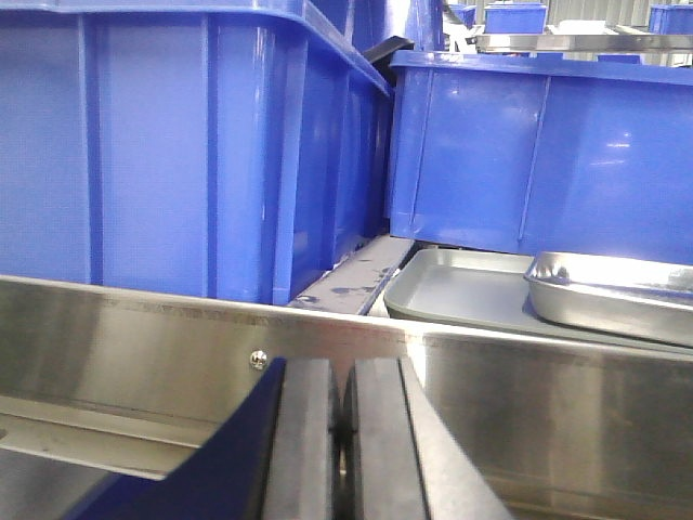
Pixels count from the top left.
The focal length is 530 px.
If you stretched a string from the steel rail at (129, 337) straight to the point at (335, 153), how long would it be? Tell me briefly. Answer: About 20.6 cm.
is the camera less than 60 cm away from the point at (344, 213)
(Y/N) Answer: Y
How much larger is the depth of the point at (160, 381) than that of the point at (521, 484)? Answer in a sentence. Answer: The point at (160, 381) is farther by 3.6 cm.
